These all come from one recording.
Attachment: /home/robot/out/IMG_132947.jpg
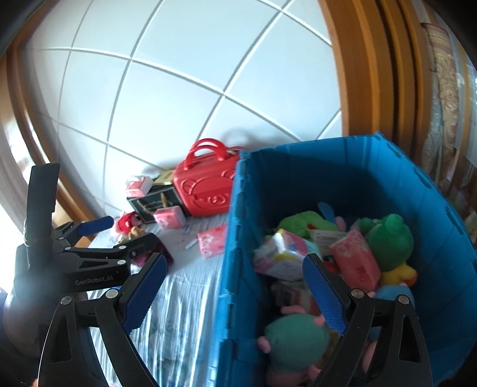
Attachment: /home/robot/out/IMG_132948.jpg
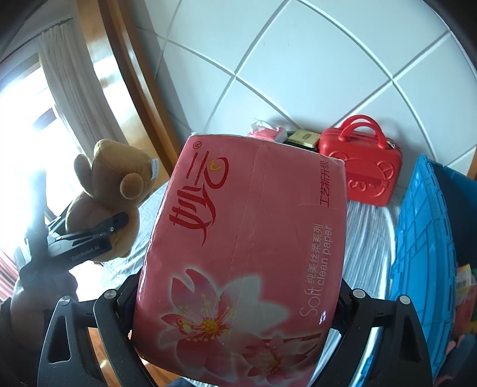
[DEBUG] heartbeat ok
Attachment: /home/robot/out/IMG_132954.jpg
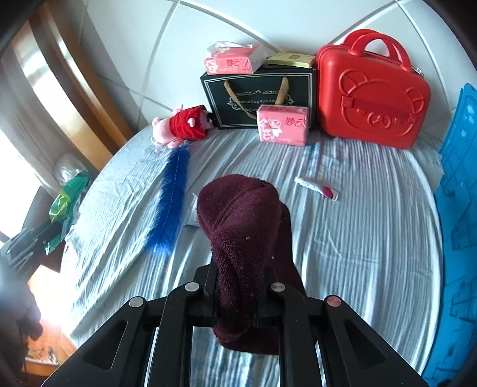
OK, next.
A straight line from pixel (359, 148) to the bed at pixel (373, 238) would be 23.9 centimetres long.
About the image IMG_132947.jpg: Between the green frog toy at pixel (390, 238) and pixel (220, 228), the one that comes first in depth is the green frog toy at pixel (390, 238).
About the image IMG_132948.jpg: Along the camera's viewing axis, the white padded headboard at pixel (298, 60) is 45.6 centimetres out.
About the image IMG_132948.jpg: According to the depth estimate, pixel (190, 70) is 66.4 centimetres from the camera.
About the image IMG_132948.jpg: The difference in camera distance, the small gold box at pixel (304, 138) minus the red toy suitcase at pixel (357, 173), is 11.2 centimetres.
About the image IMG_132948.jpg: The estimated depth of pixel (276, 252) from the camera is 7.5 centimetres.
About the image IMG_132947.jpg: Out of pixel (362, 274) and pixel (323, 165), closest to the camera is pixel (362, 274).
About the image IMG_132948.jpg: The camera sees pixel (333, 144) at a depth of 48.1 centimetres.
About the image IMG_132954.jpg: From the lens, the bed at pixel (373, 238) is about 26.8 centimetres away.
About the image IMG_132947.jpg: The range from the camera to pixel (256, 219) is 35.9 centimetres.
